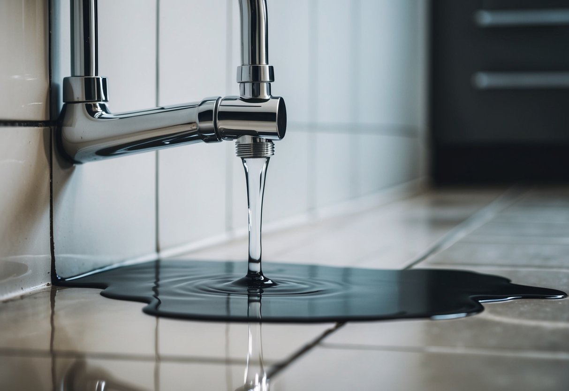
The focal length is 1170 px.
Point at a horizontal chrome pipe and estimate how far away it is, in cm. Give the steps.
Pixel: (165, 125)
Edge pixels: (56, 136), (285, 115)
Size in pixels = √((285 − 56)² + (136 − 115)²) = 230 px
Real size ≈ 17.0 cm
Distance = focal length × real size / size in pixels = 1170 × 17.0 / 230 = 86.5 cm
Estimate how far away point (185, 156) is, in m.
1.088
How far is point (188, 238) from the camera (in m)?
1.098
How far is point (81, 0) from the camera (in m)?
0.865
